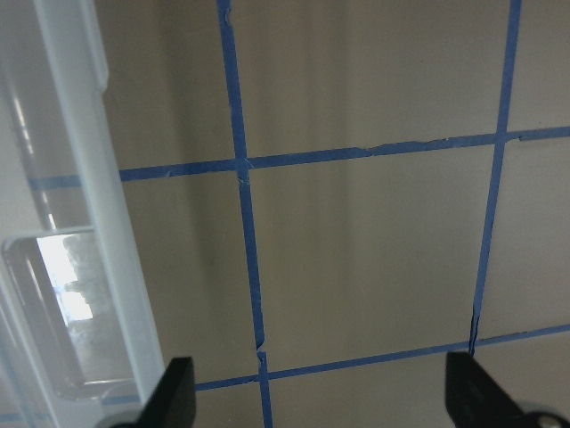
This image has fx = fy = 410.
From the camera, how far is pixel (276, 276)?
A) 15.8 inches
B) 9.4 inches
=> A
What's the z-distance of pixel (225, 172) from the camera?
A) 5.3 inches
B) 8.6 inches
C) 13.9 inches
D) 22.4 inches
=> C
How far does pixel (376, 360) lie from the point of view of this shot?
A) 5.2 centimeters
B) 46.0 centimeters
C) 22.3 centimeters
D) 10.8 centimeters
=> B
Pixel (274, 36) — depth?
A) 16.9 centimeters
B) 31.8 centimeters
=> B
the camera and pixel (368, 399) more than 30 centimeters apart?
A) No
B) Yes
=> B
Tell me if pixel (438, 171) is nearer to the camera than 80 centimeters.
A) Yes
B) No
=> A
